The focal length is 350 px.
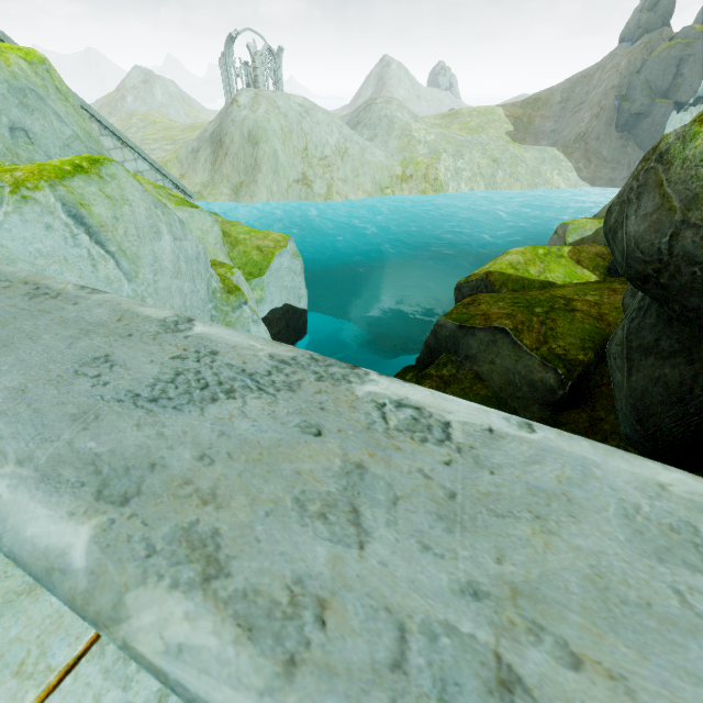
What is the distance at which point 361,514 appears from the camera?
65 centimetres

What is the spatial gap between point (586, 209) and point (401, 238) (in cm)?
2292

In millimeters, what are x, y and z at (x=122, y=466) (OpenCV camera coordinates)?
(-471, 236, 723)

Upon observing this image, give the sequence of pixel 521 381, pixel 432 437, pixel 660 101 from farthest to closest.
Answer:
pixel 660 101 > pixel 521 381 > pixel 432 437

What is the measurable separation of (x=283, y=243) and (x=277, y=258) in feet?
2.96

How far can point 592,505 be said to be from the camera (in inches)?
26.4

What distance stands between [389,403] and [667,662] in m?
0.60

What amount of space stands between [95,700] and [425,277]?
34426 millimetres

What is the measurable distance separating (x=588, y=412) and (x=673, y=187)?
4.94 meters

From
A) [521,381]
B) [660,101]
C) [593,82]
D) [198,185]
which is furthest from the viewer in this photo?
[593,82]

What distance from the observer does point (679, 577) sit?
576mm

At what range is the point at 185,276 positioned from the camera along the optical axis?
588cm

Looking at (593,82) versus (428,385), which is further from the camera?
(593,82)

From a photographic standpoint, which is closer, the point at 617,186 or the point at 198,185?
the point at 198,185

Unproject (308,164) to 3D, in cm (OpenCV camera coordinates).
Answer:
(-429, -1850, 3472)

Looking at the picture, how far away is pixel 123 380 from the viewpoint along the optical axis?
0.94 metres

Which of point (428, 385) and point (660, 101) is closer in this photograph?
point (428, 385)

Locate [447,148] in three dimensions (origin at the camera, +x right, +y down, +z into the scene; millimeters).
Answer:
(10980, -23153, 40156)

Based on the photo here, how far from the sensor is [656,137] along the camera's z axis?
41.2m

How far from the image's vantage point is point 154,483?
2.27ft

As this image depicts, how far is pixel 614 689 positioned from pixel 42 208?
18.0 ft

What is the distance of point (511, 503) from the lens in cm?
67

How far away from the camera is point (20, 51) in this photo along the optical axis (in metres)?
5.05
